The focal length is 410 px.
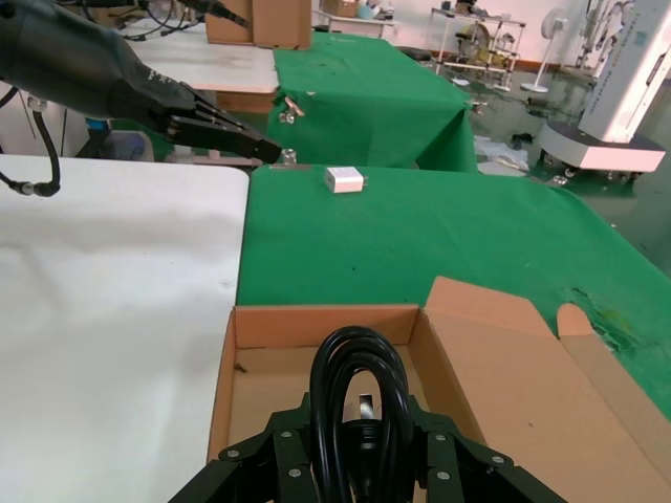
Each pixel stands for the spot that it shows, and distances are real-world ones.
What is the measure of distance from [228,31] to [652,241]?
246.8cm

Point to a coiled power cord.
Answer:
(356, 394)

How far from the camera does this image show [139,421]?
0.324 metres

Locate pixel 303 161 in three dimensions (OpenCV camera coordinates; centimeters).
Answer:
(-10.3, -27.7, 123.3)

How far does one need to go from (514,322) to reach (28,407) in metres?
0.450

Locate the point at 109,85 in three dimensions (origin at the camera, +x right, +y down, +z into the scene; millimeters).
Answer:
(-189, -140, 336)

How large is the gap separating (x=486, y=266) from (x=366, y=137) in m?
0.759

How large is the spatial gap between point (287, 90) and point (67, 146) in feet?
3.309

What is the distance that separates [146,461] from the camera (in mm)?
299

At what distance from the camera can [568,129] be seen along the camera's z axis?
2.882 m

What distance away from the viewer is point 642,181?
10.003 ft

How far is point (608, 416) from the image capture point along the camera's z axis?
37.1 cm

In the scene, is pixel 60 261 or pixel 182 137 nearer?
pixel 182 137

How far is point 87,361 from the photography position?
363 millimetres

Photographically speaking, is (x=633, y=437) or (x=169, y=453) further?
(x=633, y=437)

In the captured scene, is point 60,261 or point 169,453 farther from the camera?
point 60,261

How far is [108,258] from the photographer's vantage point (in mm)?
482

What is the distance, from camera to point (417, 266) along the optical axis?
542 millimetres
